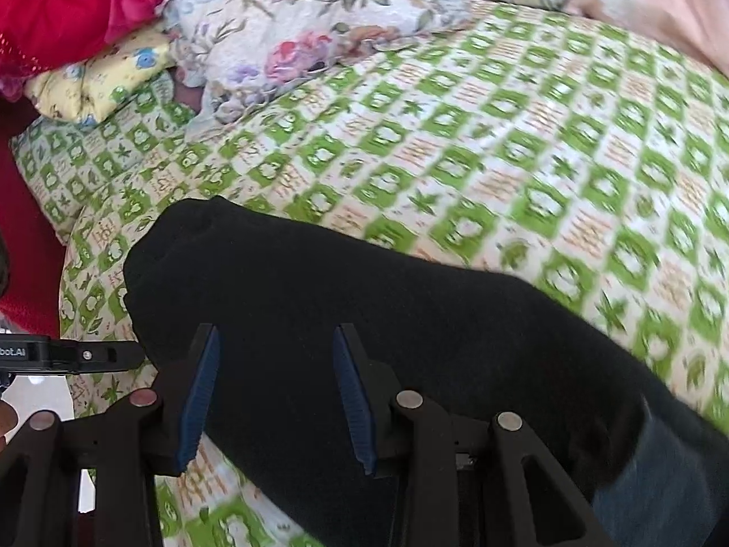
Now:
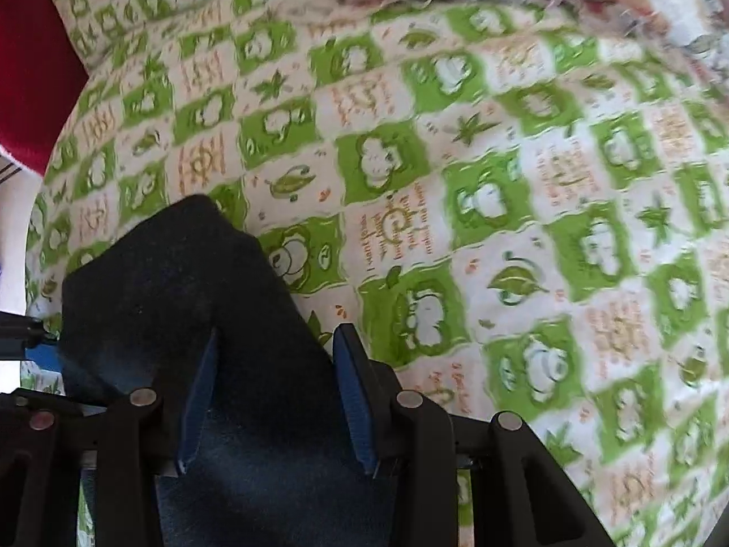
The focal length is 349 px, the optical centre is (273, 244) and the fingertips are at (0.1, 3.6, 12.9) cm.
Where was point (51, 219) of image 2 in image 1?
[83, 298]
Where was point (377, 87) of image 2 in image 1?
[256, 144]
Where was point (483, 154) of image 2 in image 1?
[311, 139]
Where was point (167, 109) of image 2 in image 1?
[149, 207]
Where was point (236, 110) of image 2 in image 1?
[192, 186]
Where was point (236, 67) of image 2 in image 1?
[182, 173]
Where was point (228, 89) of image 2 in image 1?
[182, 184]
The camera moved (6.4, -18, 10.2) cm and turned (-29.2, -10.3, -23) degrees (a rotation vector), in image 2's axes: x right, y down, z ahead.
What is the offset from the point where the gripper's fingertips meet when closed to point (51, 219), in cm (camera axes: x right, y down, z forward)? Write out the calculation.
In image 1: (83, 298)
Lens distortion: large, but it mostly cancels out here
With the camera's turn undone = (83, 298) rotated by (29.2, 10.3, 23) degrees = (173, 51)
Shift in y = 51 - 219 = -168 px
Pixels from centre = 51 - 244 = -193 px
Depth = (focal length · move down - pixels from centre · move ahead) / shift = (349 · (-18) - (-193) · 10.2) / (-168) = (-6282 - (-1968.6)) / (-168) = -4313.4 / (-168) = 25.7 cm
Right of the camera ≈ -19.2 cm
Down from the camera ≈ -2.1 cm
Offset = (right, down, depth) - fingertips = (-19.2, -2.1, 25.7) - (0.1, 3.6, 12.9) = (-19.3, -5.7, 12.8) cm
Between the fingers? no
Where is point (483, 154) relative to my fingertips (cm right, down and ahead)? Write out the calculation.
In image 1: (311, 139)
Lens distortion: large, but it mostly cancels out here
With the camera's turn undone = (311, 139) rotated by (29.2, 10.3, 23) degrees = (504, -71)
Shift in y = -71 - 154 = -225 px
Pixels from centre = -71 - 244 = -315 px
Depth = (focal length · move down - pixels from centre · move ahead) / shift = (349 · (-18) - (-315) · 10.2) / (-225) = (-6282 - (-3213)) / (-225) = -3069 / (-225) = 13.6 cm
Right of the camera ≈ 9.7 cm
Down from the camera ≈ -4.1 cm
Offset = (right, down, depth) - fingertips = (9.7, -4.1, 13.6) - (0.1, 3.6, 12.9) = (9.6, -7.7, 0.7) cm
Between the fingers? no
